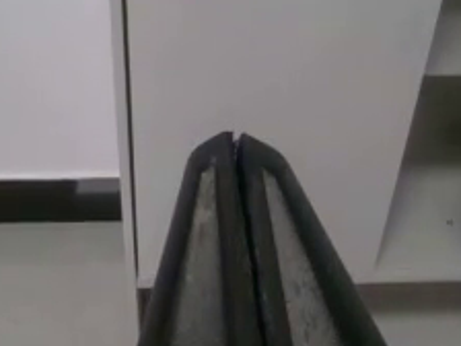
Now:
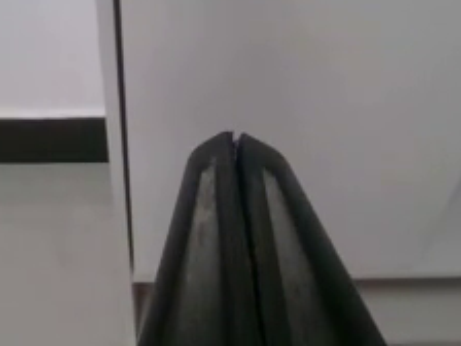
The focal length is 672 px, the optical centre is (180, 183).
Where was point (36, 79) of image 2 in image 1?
[58, 142]
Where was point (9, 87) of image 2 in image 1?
[36, 150]
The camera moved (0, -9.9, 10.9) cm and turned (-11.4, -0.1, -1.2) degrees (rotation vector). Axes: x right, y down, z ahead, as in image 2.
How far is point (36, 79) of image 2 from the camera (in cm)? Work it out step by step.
Same point in image 1: (58, 142)
Lens distortion: small
Without the rotation = (58, 142) rotated by (11.4, 0.1, 1.2) degrees = (58, 2)
Shift in y = 2 - 79 = -77 px
Pixels from centre = 2 - 183 = -181 px
Depth = (focal length * move down - pixels from centre * move ahead) / shift = (672 * (-9.9) - (-181) * 10.9) / (-77) = (-6652.8 - (-1972.9)) / (-77) = -4679.9 / (-77) = 60.8 cm
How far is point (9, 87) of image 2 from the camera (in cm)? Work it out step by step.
Same point in image 1: (36, 150)
Lens distortion: small
Without the rotation = (36, 150) rotated by (11.4, 0.1, 1.2) degrees = (35, 10)
Shift in y = 10 - 87 = -77 px
Pixels from centre = 10 - 183 = -173 px
Depth = (focal length * move down - pixels from centre * move ahead) / shift = (672 * (-9.9) - (-173) * 10.9) / (-77) = (-6652.8 - (-1885.7)) / (-77) = -4767.1 / (-77) = 61.9 cm
